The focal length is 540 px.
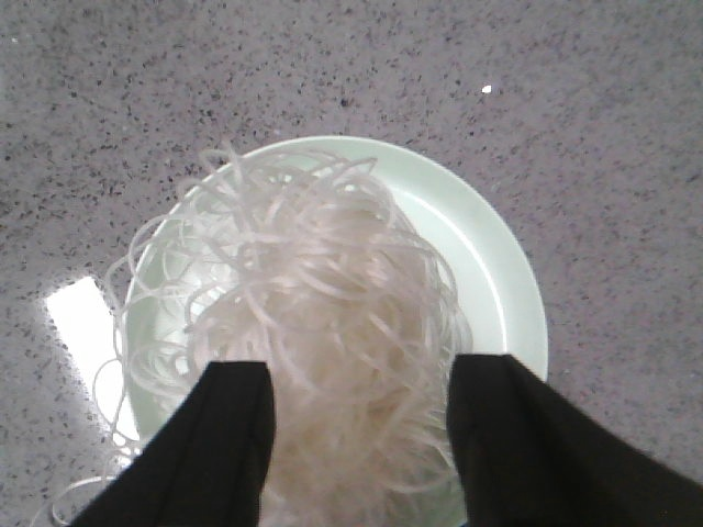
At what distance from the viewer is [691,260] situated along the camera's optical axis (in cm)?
28.6

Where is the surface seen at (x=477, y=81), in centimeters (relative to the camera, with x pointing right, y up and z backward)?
(7.1, 9.3, -29.8)

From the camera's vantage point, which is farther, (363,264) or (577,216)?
(577,216)

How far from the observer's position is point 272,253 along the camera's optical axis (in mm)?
209

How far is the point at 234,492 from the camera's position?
2.97 inches

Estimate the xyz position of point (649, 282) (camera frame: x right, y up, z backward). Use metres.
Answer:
(0.154, -0.016, -0.279)

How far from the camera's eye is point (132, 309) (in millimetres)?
225

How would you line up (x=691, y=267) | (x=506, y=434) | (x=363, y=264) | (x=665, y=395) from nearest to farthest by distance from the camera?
(x=506, y=434) < (x=363, y=264) < (x=665, y=395) < (x=691, y=267)

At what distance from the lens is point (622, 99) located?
0.307 meters

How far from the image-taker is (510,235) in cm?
25.3

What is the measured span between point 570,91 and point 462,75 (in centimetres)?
6.2

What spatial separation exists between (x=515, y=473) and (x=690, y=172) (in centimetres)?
28.5

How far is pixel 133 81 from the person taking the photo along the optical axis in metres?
0.272

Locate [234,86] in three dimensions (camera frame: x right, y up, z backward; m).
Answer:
(-0.058, 0.084, -0.278)

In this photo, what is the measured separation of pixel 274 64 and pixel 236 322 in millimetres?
149

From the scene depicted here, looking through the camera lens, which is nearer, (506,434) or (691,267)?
(506,434)

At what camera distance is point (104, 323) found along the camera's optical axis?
0.239 meters

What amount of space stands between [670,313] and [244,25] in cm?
26.5

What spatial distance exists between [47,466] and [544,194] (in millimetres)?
261

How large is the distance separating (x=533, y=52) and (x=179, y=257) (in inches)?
8.79

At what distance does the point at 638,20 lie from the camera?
32.4cm

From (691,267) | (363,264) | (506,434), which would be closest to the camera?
(506,434)

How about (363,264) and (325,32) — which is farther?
(325,32)
